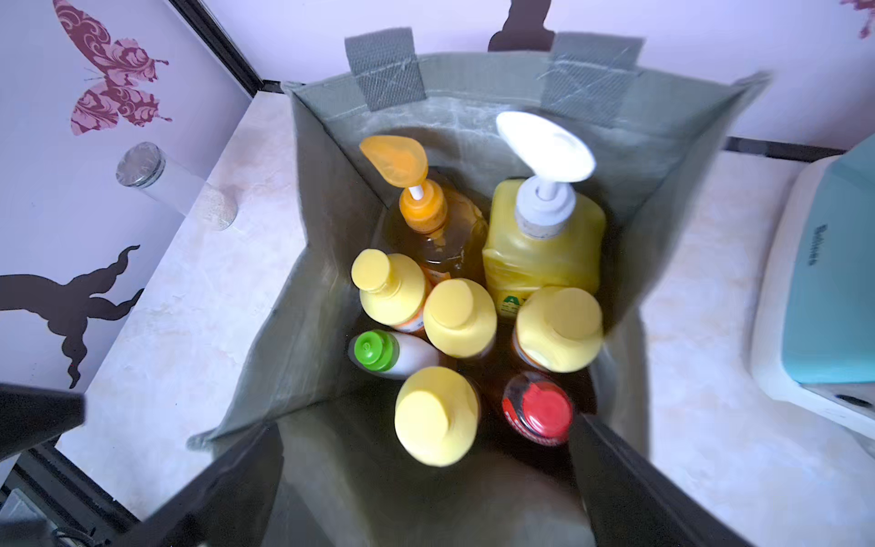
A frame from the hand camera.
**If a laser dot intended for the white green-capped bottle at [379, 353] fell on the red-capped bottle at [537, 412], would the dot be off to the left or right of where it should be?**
right

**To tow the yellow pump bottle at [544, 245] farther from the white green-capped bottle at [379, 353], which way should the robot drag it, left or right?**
right

